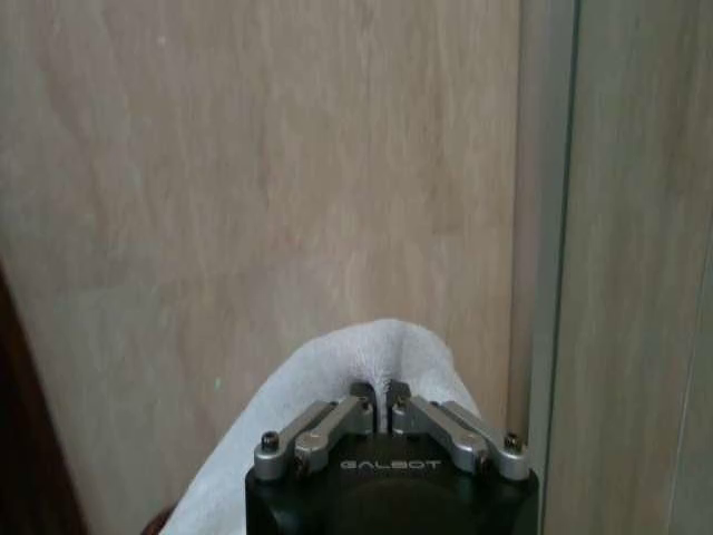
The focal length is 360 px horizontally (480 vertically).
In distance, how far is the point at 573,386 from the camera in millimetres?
410

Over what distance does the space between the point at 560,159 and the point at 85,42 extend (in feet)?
1.383

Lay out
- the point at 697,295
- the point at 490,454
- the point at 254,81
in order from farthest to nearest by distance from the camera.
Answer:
1. the point at 697,295
2. the point at 254,81
3. the point at 490,454

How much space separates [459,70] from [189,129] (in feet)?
0.828

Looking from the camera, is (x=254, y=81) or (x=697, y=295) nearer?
(x=254, y=81)

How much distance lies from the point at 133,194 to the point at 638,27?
18.92 inches

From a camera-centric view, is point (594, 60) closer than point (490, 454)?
No

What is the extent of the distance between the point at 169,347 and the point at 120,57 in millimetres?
210

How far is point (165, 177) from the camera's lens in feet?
1.100

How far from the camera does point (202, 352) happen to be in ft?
1.256

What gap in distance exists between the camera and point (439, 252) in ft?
1.244

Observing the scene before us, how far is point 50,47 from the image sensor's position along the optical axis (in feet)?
0.988

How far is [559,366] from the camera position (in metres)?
0.400

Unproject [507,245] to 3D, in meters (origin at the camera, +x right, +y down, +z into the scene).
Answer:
(0.154, -0.021, 0.385)

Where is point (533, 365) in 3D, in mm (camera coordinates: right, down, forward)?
(180, 74, 382)

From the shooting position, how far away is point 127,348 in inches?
14.72

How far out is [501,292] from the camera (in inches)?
15.63

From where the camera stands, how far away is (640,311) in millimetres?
392

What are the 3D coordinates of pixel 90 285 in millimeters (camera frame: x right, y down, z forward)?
(-270, 11, 354)

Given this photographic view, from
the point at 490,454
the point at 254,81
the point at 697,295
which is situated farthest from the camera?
the point at 697,295

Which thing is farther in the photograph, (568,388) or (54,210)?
(568,388)

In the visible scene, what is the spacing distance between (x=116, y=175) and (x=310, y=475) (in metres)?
0.317

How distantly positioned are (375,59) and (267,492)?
294mm
